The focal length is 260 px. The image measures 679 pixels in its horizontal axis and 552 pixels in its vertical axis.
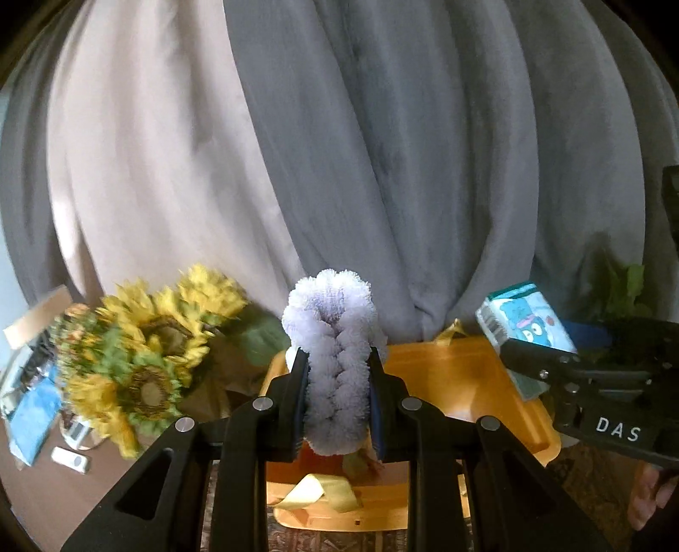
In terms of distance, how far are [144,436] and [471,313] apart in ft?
1.242

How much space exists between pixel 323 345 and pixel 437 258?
24.1 centimetres

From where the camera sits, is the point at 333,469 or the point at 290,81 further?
the point at 333,469

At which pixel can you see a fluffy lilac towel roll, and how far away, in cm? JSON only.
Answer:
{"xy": [333, 361], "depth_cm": 10.1}

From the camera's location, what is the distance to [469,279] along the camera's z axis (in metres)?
0.296

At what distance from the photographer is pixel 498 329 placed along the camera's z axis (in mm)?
136

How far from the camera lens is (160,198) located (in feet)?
0.982

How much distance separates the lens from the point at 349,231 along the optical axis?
0.275 metres

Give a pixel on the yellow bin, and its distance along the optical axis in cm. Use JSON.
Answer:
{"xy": [488, 382], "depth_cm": 28.4}

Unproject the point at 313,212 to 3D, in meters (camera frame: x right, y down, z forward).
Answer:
(-0.027, -0.088, 0.291)

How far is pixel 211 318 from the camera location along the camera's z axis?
25.3cm

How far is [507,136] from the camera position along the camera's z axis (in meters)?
0.180

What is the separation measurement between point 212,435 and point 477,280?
29.4 cm

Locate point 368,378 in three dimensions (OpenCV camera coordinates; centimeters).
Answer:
(1.2, 3.5, 9.5)

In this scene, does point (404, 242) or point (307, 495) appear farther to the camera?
point (404, 242)

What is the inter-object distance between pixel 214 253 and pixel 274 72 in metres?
0.236

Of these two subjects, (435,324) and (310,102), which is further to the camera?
(435,324)

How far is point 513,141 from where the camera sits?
178mm

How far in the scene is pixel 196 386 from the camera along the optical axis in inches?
9.56
